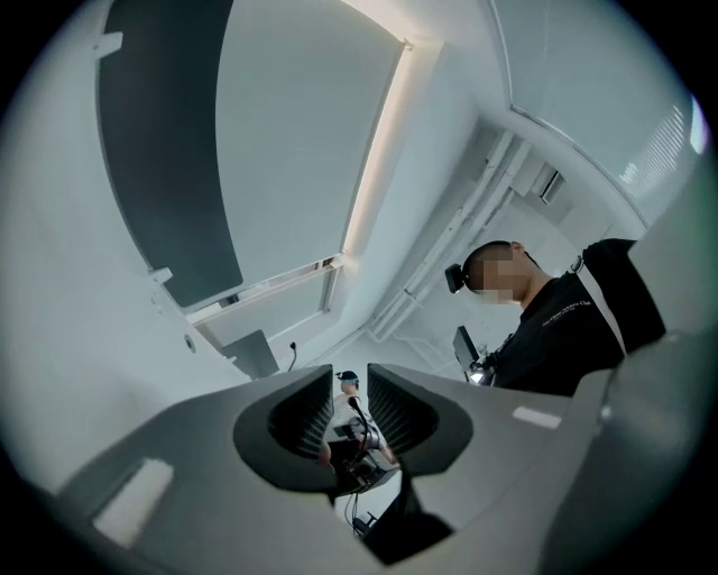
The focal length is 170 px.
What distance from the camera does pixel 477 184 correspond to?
3.884ft

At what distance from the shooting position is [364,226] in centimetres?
104.1

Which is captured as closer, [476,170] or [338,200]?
[338,200]

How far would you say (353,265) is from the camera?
1.277m

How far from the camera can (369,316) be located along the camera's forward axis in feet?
9.600

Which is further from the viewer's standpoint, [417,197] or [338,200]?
[417,197]

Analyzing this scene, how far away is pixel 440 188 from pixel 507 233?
934 millimetres

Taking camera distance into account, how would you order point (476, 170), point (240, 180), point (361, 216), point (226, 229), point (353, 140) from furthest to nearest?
point (476, 170) → point (361, 216) → point (353, 140) → point (240, 180) → point (226, 229)

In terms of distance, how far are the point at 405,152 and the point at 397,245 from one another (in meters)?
0.866

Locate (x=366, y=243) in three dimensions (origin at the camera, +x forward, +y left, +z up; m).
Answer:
(1.096, -0.069, 0.288)

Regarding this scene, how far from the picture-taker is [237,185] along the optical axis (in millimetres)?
462

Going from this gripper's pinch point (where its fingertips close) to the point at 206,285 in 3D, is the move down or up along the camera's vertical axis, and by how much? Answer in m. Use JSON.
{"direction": "up", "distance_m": 0.056}

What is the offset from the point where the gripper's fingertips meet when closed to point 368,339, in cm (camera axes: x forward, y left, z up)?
(303.7, -23.4, -96.7)

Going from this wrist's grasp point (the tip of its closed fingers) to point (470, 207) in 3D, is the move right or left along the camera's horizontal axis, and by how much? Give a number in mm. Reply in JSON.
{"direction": "right", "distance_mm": 1048}

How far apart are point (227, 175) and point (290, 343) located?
5.019ft

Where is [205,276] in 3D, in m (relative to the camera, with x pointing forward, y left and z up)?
(0.419, 0.460, 0.030)

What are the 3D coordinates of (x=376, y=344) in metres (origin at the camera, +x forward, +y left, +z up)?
(3.121, -0.391, -1.104)

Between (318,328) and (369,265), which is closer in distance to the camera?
(369,265)

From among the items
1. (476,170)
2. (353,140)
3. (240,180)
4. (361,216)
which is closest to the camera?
(240,180)

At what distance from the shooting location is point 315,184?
695 millimetres

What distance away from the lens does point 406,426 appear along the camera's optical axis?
7.0 centimetres

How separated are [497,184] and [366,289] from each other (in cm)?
160.4

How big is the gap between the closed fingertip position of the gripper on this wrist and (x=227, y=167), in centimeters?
66.7

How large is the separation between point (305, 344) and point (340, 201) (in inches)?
55.24

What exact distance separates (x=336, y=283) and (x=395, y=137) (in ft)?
3.926

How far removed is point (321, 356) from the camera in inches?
104.23

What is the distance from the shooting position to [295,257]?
0.945 meters
